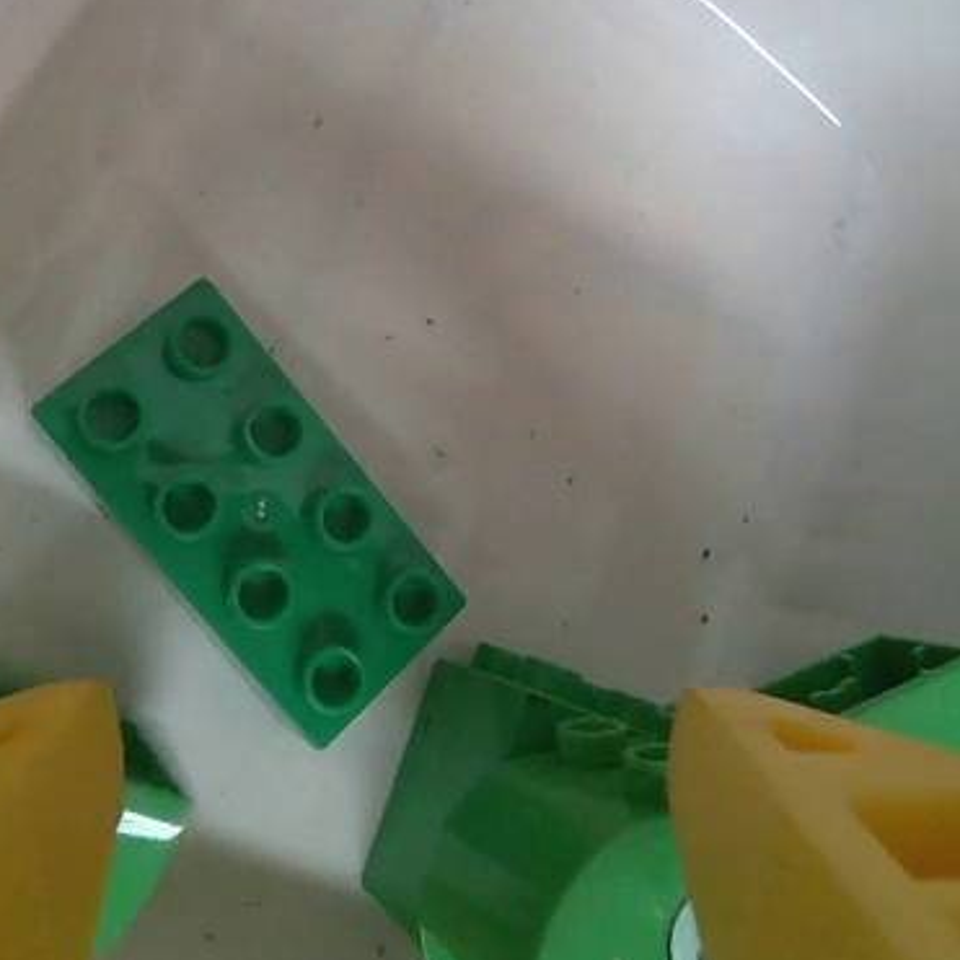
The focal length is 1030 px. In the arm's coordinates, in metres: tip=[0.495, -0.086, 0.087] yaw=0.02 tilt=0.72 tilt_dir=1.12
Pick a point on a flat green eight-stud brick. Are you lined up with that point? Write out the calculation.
Flat green eight-stud brick: at (249, 516)
Where the gripper would land, going straight down: (249, 666)
Offset right in the image ≈ -0.001 m
Offset up in the image ≈ 0.021 m
Image right, in the arm's axes = (cos(yaw), sin(yaw)) = (cos(0.02), sin(0.02)) = (1.000, 0.020)
Image up, in the arm's axes = (-sin(yaw), cos(yaw)) = (-0.020, 1.000)
Move = offset right × image right + offset up × image up = -0.001 × (1.000, 0.020) + 0.021 × (-0.020, 1.000) = (-0.001, 0.021) m
New position = tip + move = (0.495, -0.086) + (-0.001, 0.021) = (0.494, -0.065) m
Length of the move = √((-0.001)² + 0.021²) = 0.021 m
Lined up (within 0.02 m)? 0.021 ≥ 0.02, so no
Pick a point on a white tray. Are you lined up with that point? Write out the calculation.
White tray: at (648, 125)
Where the gripper would land, going straight down: (249, 666)
Offset right in the image ≈ 0.081 m
Offset up in the image ≈ 0.097 m
Image right, in the arm's axes = (cos(yaw), sin(yaw)) = (cos(0.02), sin(0.02)) = (1.000, 0.020)
Image up, in the arm's axes = (-sin(yaw), cos(yaw)) = (-0.020, 1.000)
Move = offset right × image right + offset up × image up = 0.081 × (1.000, 0.020) + 0.097 × (-0.020, 1.000) = (0.079, 0.099) m
New position = tip + move = (0.495, -0.086) + (0.079, 0.099) = (0.574, 0.013) m
Length of the move = √(0.079² + 0.099²) = 0.127 m
Lined up (within 0.02 m)? 0.127 ≥ 0.02, so no
